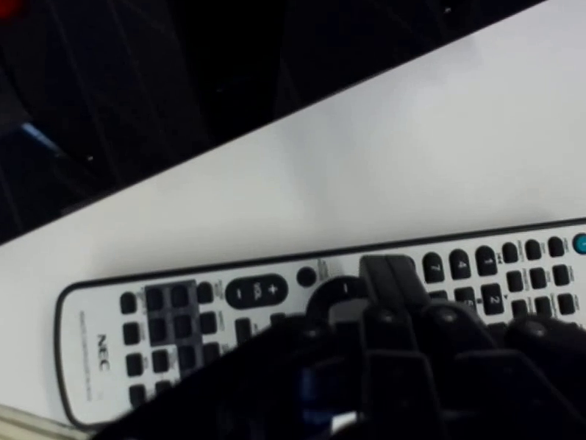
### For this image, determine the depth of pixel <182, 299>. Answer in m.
Roughly 0.183m.

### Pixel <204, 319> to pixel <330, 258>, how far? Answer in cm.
Somewhere around 4.9cm.

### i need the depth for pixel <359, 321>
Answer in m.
Depth: 0.131m.

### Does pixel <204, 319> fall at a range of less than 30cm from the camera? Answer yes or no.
yes

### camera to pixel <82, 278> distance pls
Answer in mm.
Roughly 200mm from the viewpoint.

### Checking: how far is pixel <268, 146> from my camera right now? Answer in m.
Depth: 0.216m.

